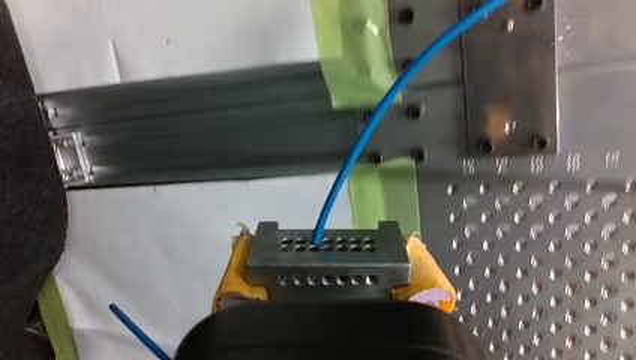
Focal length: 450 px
In this image, the depth of pixel column 453, row 147 is roughly 294 millimeters.
The vector from pixel column 483, row 218 to pixel column 270, row 155 has a length of 166 millimeters.
Checking pixel column 270, row 155 against pixel column 518, row 65, the farther from the camera turns out to be pixel column 270, row 155.
